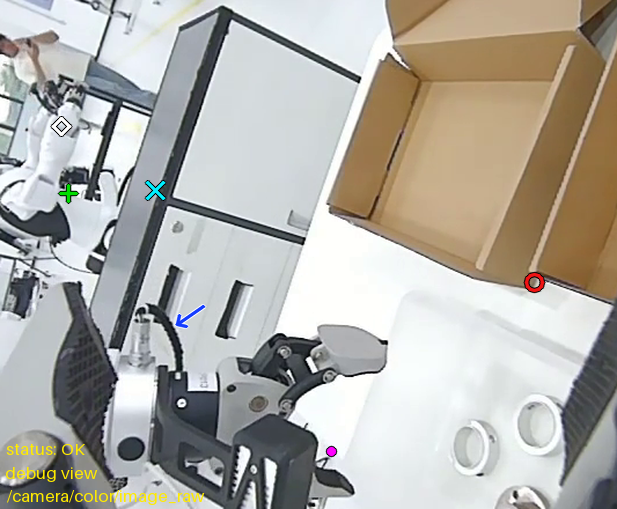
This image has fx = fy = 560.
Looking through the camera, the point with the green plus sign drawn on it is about 222 centimetres away.
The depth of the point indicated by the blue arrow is 110 centimetres.
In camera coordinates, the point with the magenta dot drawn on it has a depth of 70 centimetres.
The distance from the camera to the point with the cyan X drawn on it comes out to 105 centimetres.
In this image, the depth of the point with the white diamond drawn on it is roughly 193 centimetres.
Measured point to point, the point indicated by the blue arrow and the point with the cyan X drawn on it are 26 centimetres apart.
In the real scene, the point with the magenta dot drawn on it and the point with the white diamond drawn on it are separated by 163 centimetres, point to point.
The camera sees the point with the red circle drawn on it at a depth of 49 centimetres.
